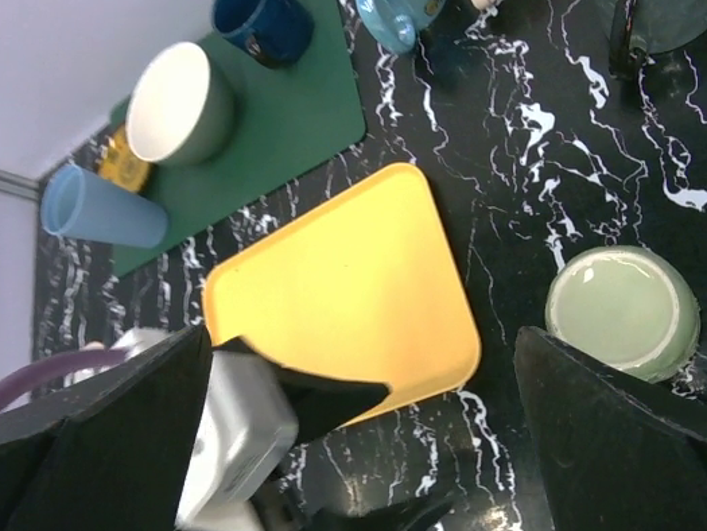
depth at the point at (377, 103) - 21.9 in
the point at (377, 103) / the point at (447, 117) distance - 3.5 in
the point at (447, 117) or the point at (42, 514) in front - the point at (42, 514)
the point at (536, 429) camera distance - 5.1 in
